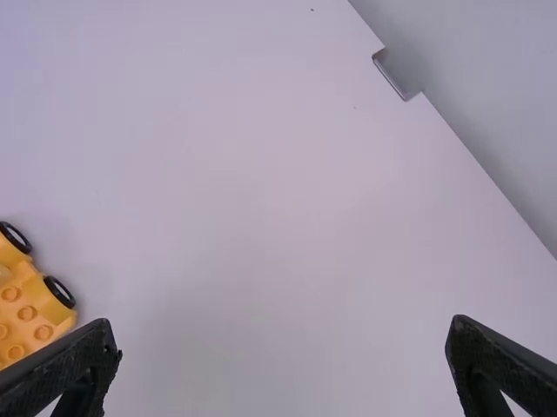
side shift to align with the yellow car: 15 centimetres to the left.
